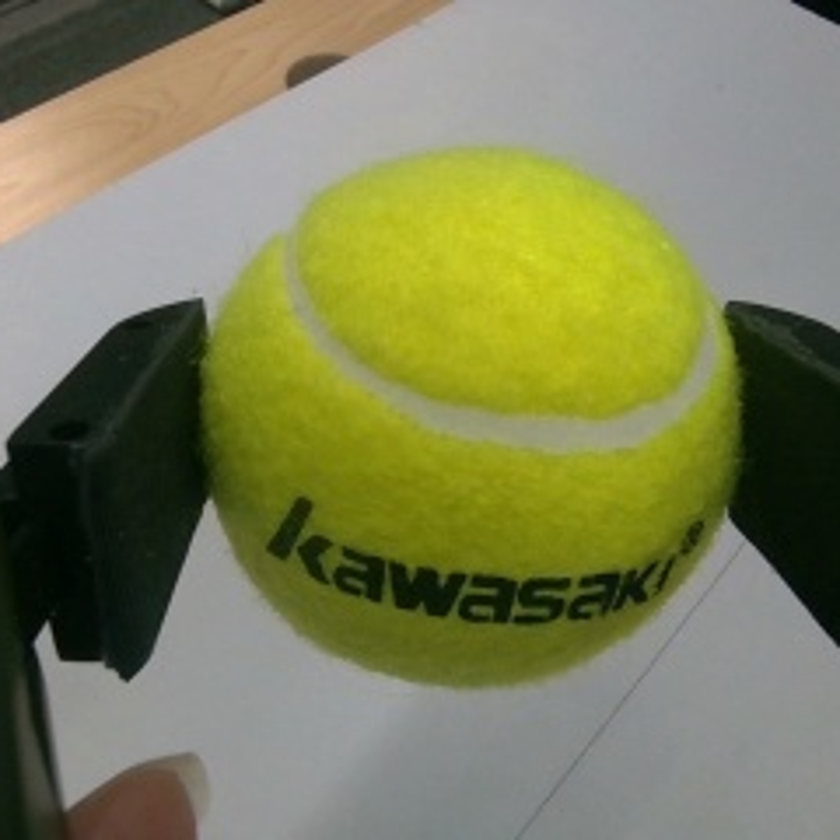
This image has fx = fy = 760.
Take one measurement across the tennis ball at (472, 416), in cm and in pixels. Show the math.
Physical size ≈ 6.7 cm
Edge pixels: (204, 416), (736, 416)
Size in the image = 736 - 204 = 532 px
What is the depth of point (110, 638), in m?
0.08
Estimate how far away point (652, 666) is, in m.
0.24
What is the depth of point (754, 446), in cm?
10.1
